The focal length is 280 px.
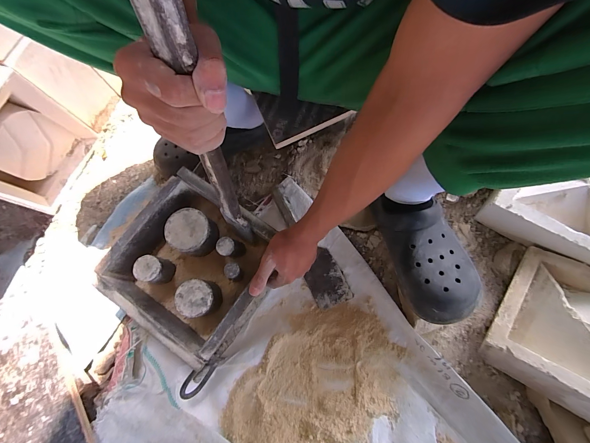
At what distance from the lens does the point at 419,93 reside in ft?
0.61

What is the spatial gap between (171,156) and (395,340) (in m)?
0.56

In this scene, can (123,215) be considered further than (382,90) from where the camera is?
Yes

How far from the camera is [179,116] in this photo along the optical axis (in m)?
0.20

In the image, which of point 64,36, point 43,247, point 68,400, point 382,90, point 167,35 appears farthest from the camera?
point 43,247

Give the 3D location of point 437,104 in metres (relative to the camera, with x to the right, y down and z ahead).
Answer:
(0.097, -0.081, 0.189)

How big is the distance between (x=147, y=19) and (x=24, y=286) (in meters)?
0.64

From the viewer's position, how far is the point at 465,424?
0.45 m

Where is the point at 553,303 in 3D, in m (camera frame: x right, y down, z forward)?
(0.411, 0.131, 0.438)

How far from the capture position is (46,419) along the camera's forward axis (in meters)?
0.44

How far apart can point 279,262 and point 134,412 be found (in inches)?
14.35

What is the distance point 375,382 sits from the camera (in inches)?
18.95

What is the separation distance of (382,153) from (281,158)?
41.4 centimetres

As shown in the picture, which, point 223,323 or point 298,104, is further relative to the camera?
point 298,104

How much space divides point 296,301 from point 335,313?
7.8 cm

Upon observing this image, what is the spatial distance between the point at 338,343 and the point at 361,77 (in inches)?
16.94

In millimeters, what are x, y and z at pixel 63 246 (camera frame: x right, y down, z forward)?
(-484, 53, 575)

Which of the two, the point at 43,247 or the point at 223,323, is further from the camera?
the point at 43,247

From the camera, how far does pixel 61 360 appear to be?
1.556ft

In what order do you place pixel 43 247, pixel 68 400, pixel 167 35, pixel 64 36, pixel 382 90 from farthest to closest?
1. pixel 43 247
2. pixel 68 400
3. pixel 64 36
4. pixel 382 90
5. pixel 167 35

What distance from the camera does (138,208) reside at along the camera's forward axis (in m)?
0.58

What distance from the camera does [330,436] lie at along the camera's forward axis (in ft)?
1.48

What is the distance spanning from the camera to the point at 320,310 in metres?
0.53
